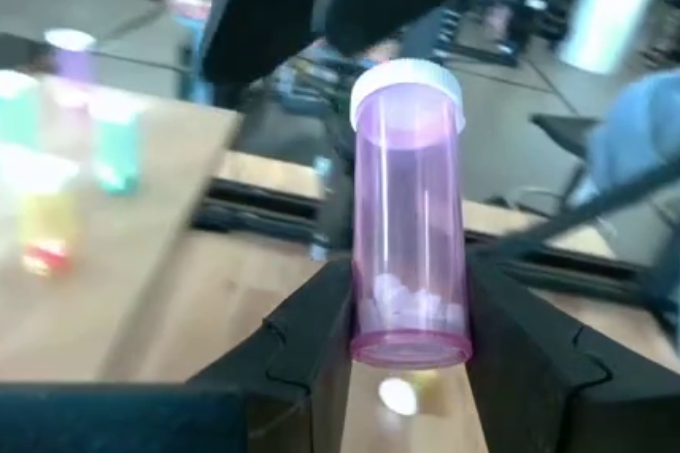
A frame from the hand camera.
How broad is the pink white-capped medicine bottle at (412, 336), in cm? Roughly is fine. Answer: About 2 cm.
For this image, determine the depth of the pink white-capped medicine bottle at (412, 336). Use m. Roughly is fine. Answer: About 0.09 m.
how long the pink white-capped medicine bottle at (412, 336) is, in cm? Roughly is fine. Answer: About 7 cm.
